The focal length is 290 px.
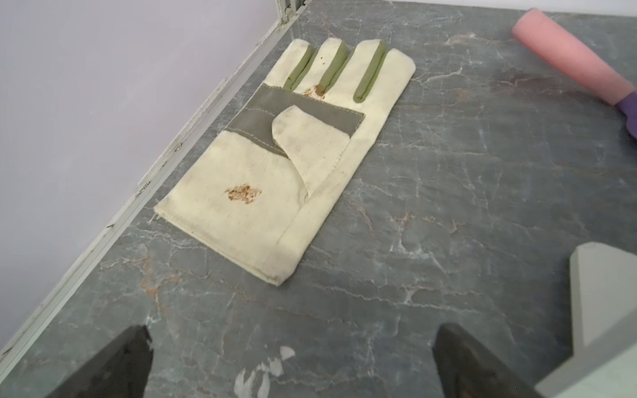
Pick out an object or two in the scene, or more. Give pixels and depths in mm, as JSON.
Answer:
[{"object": "glove", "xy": [284, 170], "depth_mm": 249}]

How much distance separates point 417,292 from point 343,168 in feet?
0.33

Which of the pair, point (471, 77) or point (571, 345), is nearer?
point (571, 345)

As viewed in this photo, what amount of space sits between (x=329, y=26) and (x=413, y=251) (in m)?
0.30

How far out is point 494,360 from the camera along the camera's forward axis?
85mm

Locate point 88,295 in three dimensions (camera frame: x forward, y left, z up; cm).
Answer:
(20.7, 17.2, -6.7)

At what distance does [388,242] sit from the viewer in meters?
0.22

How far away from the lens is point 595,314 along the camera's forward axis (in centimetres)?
18.1

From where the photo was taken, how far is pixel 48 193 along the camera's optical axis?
0.726ft

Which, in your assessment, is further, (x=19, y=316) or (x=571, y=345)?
(x=19, y=316)

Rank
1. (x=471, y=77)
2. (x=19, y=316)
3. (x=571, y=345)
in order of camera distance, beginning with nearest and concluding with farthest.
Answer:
(x=571, y=345), (x=19, y=316), (x=471, y=77)

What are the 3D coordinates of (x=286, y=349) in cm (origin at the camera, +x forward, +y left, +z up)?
(18.5, 2.1, -8.4)

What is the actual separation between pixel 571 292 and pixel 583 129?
13.8 centimetres

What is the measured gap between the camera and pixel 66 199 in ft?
0.77

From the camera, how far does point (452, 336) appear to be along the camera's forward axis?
0.10 metres

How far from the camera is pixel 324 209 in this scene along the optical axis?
0.748 ft

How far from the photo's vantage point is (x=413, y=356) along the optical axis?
7.10 inches

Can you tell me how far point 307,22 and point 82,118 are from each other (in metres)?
0.29
